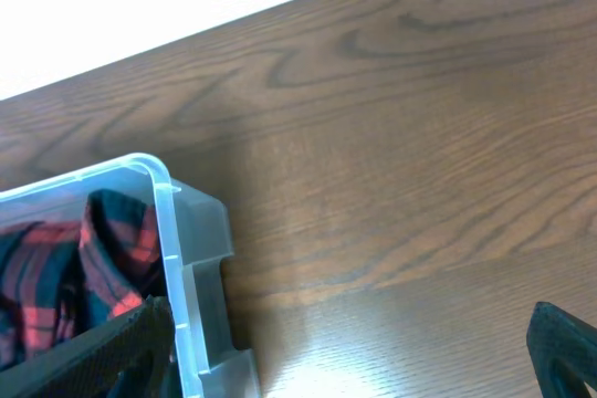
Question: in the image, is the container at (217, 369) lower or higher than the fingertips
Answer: lower

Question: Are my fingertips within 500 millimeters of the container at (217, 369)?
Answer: yes

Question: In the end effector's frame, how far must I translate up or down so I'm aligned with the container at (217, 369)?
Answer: 176 millimeters down

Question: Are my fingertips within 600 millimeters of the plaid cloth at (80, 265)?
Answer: yes

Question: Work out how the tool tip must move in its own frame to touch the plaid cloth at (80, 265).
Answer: 199 millimeters to the left; 83 millimeters down; 143 millimeters forward

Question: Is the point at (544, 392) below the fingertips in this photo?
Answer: yes

